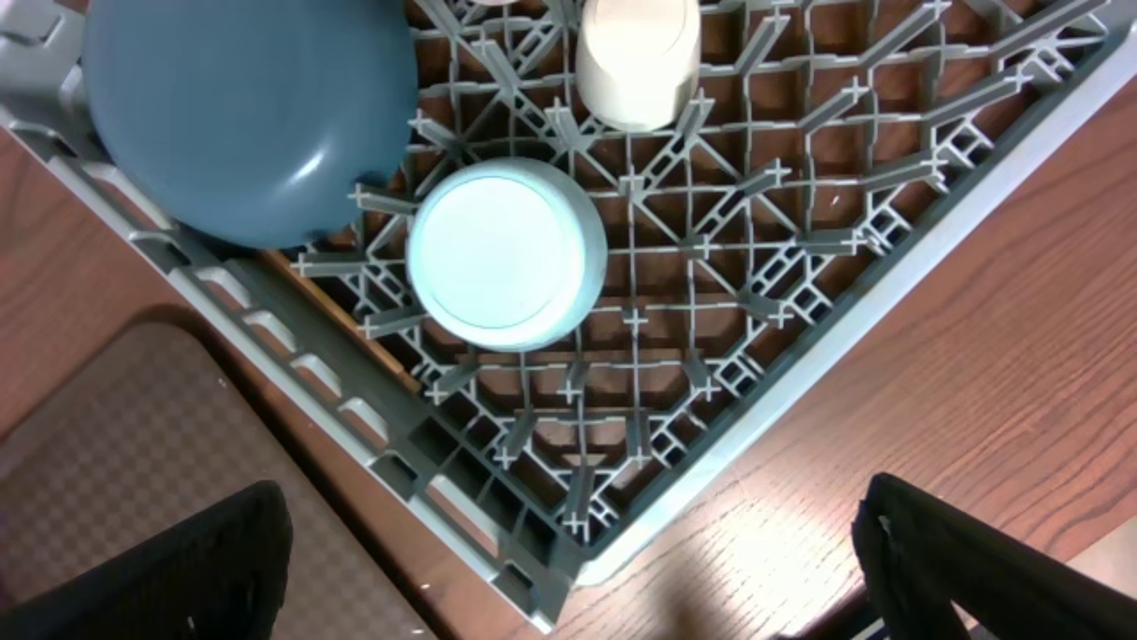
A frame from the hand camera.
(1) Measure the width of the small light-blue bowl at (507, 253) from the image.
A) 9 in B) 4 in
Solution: B
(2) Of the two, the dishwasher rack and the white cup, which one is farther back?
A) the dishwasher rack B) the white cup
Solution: A
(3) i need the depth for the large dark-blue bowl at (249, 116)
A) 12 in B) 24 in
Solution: A
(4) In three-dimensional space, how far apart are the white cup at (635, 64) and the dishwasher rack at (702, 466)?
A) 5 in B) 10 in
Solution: B
